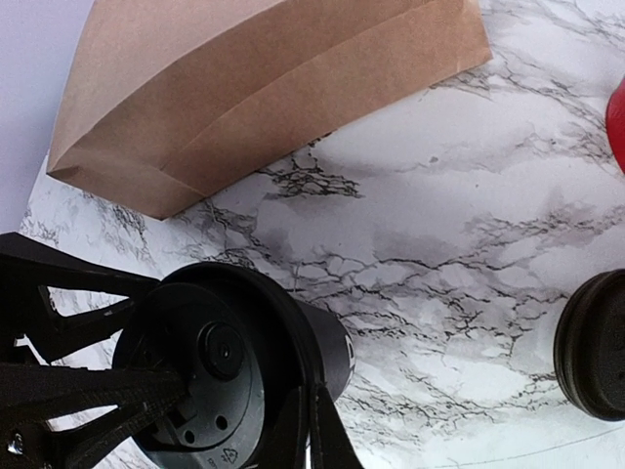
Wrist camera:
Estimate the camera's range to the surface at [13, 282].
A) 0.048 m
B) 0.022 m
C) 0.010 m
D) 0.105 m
D) 0.105 m
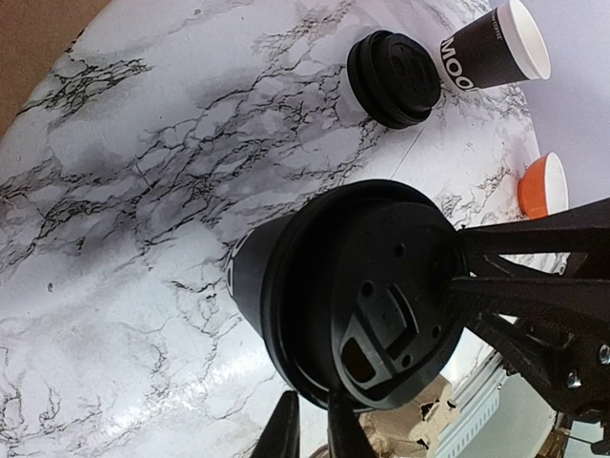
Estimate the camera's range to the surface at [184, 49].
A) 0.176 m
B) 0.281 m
A) 0.176 m
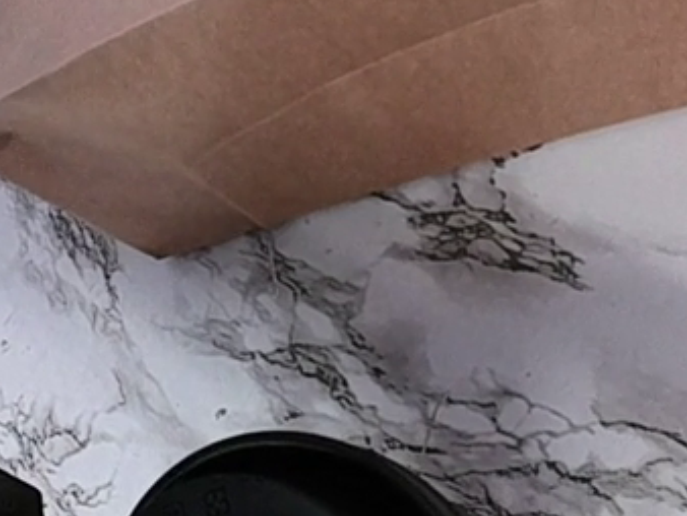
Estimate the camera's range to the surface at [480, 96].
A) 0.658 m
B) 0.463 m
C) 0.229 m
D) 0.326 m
C) 0.229 m
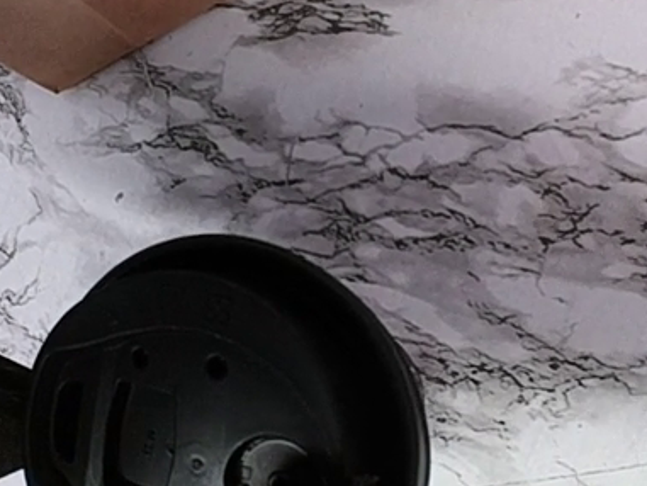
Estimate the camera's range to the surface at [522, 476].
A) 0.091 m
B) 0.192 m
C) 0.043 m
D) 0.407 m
B) 0.192 m
